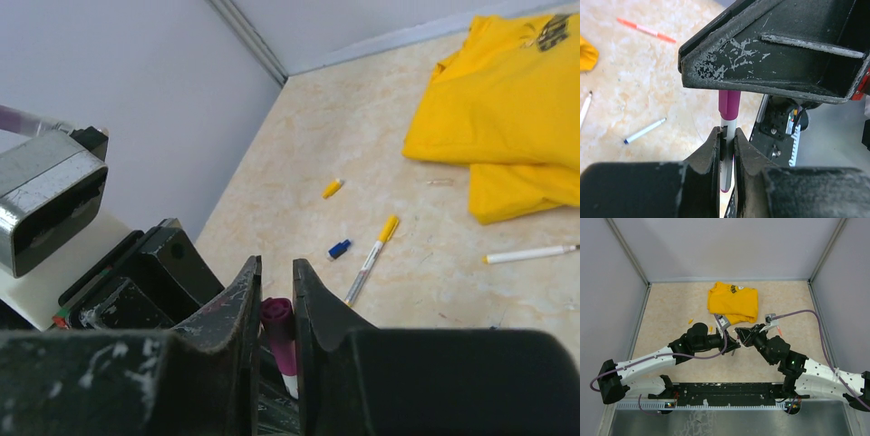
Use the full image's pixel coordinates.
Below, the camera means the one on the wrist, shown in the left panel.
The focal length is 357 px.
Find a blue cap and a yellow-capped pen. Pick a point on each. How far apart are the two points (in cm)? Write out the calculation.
Blue cap: pixel (339, 248), depth ~ 50.6 cm
Yellow-capped pen: pixel (374, 252), depth ~ 47.0 cm
Offset in the image plane ~ 4.2 cm
Depth offset = 50.6 - 47.0 = 3.6 cm
Straight-line distance = sqrt(offset in the image plane**2 + depth offset**2) = sqrt(4.2**2 + 3.6**2) = 5.5 cm
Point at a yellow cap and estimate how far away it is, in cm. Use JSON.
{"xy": [332, 188], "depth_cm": 58.2}
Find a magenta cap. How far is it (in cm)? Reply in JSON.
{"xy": [276, 314], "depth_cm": 12.8}
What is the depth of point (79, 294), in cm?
14.4
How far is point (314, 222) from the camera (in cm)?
58.2
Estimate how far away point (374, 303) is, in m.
0.442
